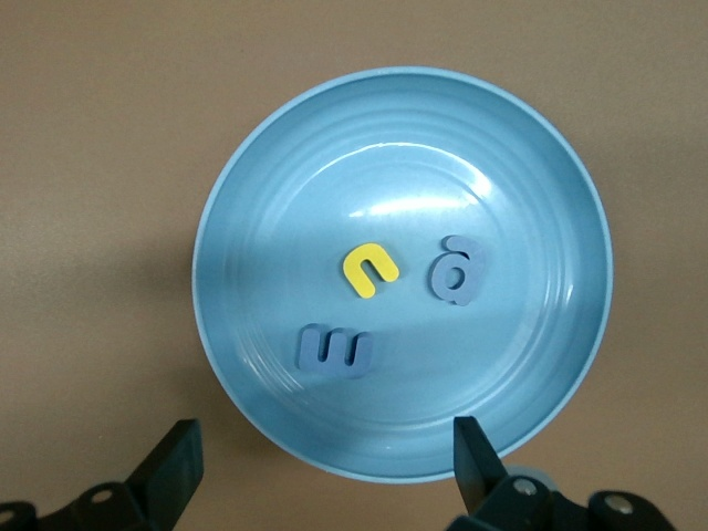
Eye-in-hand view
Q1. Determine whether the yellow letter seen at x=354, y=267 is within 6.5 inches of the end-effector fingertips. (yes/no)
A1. yes

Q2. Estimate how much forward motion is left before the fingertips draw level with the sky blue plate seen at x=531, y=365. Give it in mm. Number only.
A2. 55

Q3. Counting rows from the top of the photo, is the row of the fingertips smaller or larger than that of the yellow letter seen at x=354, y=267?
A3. larger

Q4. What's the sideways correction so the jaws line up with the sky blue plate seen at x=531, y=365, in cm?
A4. right 10.1

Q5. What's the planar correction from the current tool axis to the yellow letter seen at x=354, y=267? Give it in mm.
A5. right 10, then up 54

